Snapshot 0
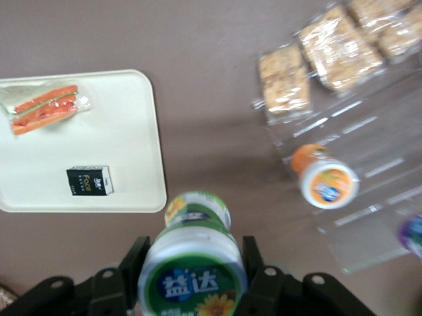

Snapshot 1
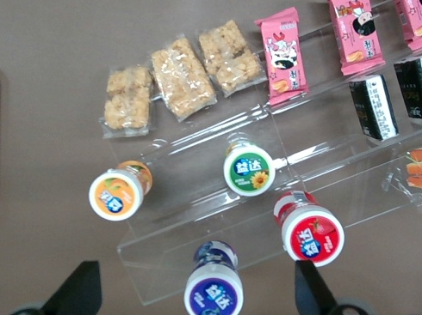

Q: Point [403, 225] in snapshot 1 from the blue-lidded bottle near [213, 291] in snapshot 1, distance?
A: 384 millimetres
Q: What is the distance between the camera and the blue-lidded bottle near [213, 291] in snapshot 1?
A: 309 millimetres
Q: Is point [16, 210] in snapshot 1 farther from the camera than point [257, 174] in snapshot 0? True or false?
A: true
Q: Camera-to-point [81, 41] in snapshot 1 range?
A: 507 millimetres
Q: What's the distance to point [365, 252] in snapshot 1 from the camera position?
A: 541 millimetres
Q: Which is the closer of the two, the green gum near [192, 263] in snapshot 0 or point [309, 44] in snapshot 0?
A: the green gum near [192, 263] in snapshot 0
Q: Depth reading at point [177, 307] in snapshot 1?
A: 564 millimetres
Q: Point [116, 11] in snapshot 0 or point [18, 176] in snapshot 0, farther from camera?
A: point [18, 176] in snapshot 0
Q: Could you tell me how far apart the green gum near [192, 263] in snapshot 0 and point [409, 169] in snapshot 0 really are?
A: 460 millimetres
